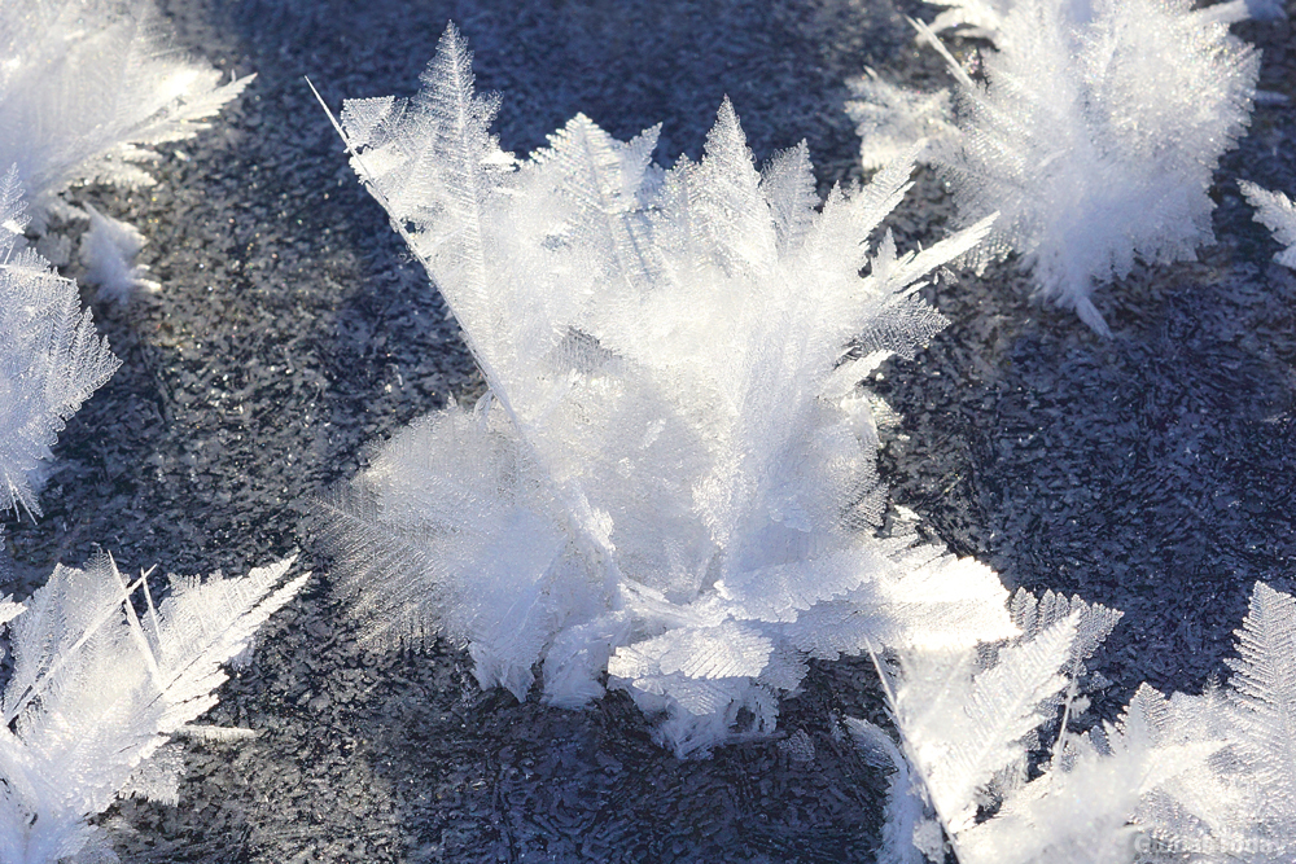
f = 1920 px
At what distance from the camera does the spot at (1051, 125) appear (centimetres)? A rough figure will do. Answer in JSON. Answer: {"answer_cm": 13}
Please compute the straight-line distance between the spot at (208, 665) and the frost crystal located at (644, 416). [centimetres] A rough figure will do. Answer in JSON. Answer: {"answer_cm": 3}
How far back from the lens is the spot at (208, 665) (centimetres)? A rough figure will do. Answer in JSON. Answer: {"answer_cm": 11}
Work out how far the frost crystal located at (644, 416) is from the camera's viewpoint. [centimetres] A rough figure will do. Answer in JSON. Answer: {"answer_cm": 12}
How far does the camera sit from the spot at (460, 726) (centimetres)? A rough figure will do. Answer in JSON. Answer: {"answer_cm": 12}
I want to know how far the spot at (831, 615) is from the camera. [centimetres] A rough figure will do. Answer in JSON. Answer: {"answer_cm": 11}
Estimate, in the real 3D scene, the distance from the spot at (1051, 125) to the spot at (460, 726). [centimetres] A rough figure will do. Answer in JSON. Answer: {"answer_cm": 6}
